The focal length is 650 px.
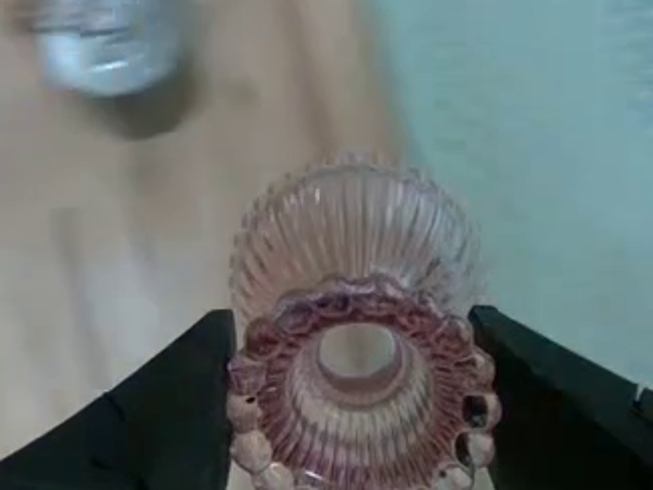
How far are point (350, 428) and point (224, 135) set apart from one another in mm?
320

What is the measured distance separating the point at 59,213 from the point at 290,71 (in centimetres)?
16.4

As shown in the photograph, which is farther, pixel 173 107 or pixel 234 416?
pixel 173 107

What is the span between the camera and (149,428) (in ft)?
0.219

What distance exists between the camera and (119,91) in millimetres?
317

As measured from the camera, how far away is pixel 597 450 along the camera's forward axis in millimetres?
71

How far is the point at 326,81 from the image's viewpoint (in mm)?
410

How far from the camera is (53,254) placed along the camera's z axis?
1.244 ft

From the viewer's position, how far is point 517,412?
0.291 ft

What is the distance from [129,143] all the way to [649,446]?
366mm

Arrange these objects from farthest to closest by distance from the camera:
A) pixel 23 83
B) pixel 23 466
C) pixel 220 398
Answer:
pixel 23 83 → pixel 220 398 → pixel 23 466

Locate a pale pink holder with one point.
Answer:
(354,336)

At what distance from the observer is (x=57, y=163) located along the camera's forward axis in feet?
1.257

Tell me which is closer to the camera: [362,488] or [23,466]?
[23,466]

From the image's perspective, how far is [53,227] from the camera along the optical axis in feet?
1.248

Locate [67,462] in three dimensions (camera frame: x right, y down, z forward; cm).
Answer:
(-2.4, 2.0, 6.0)

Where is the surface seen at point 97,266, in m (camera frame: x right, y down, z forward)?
(-0.135, 0.012, 0.383)
